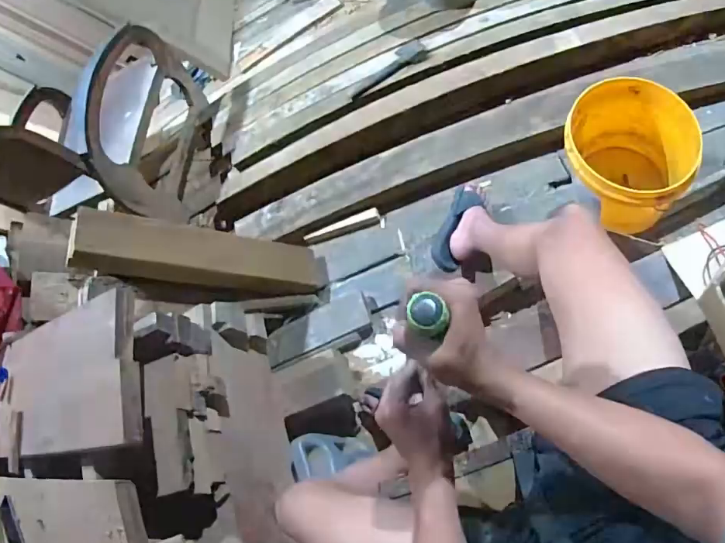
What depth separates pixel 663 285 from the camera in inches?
20.80

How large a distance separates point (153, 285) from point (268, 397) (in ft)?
1.37

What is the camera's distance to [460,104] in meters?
1.25

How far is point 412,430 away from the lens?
463 millimetres

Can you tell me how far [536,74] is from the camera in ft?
3.91

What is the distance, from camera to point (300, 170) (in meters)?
1.40

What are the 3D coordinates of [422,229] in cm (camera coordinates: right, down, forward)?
(15.3, -10.9, 122.6)

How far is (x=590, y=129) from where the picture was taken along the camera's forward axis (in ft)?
2.91

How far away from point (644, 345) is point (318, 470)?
654mm

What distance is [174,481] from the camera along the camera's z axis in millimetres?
631

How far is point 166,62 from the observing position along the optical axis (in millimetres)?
1408

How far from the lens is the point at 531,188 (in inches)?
47.01

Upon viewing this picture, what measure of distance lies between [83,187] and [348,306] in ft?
2.76

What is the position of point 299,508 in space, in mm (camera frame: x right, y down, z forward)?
(-95, 314, 586)

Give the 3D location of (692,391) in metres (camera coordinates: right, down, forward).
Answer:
(0.310, 0.112, 0.363)

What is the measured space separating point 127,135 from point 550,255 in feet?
4.13

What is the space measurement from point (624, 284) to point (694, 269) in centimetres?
14.9
